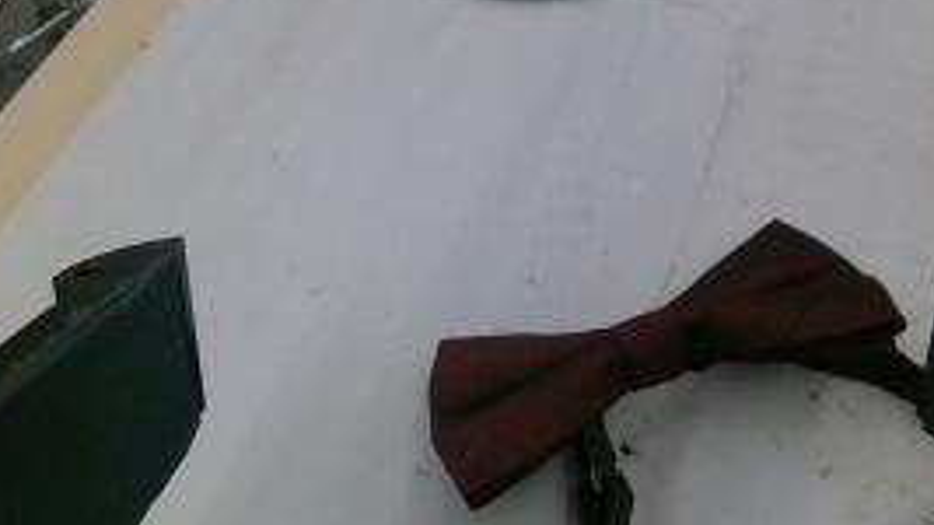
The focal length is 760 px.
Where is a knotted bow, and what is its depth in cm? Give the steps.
Position in the image: (785, 306)
Edge pixels: (430, 411), (889, 300)
Size in pixels = sqrt((889 - 430)**2 + (411 - 300)**2) = 472 px
Physical size ~ 11.7 cm
Distance from the camera = focal length * physical size / size in pixels = 760 * 11.7 / 472 = 18.8 cm
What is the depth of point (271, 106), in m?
0.293
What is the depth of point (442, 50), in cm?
29.3
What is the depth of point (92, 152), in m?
0.297
